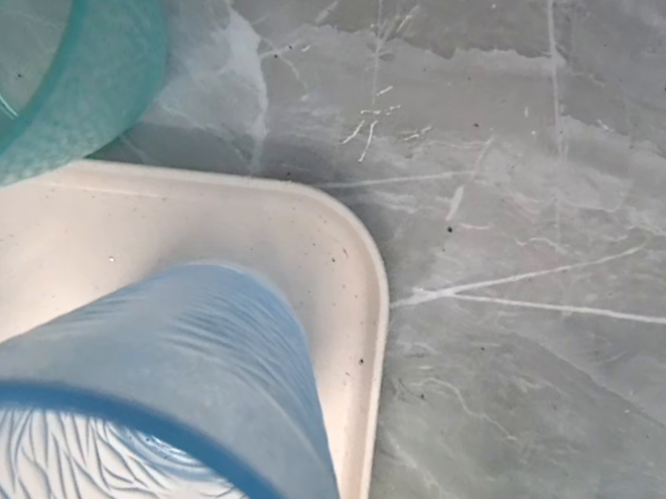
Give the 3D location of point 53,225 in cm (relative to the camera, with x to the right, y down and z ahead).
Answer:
(-8.6, -0.7, 20.9)

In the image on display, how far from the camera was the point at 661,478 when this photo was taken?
9.23 inches

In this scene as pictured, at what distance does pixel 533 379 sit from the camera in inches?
8.96

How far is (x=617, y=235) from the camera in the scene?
223 mm

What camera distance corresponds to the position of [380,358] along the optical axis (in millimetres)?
207

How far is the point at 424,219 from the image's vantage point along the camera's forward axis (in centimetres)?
21.9

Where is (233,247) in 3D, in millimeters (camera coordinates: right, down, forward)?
(-31, -1, 212)

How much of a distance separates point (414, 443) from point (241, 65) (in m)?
0.130

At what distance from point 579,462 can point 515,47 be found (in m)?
0.135

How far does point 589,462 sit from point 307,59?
0.526 feet

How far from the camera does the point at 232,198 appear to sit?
20.8cm

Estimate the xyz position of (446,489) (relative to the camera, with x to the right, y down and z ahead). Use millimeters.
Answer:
(39, 76, 231)

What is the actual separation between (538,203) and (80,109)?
0.154 metres

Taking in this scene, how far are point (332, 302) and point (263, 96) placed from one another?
0.213 feet

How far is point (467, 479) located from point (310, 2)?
158 millimetres

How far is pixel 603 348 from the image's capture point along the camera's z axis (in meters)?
0.228

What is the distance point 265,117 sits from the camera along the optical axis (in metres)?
0.212

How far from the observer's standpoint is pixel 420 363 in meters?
0.225
